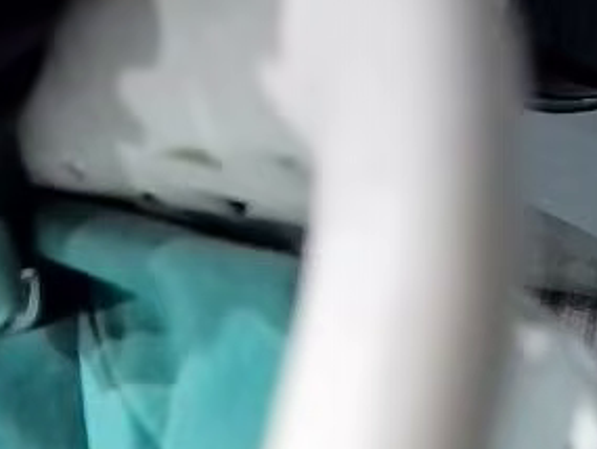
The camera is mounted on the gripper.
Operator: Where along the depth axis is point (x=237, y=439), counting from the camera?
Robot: 71 mm
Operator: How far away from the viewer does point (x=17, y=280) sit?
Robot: 91 mm
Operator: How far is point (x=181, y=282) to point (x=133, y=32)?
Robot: 27 mm
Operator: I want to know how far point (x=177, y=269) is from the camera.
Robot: 76 mm
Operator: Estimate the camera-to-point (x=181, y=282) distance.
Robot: 76 mm
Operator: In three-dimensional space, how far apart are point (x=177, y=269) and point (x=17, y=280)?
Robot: 29 mm
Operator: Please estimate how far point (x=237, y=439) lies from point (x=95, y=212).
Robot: 35 mm
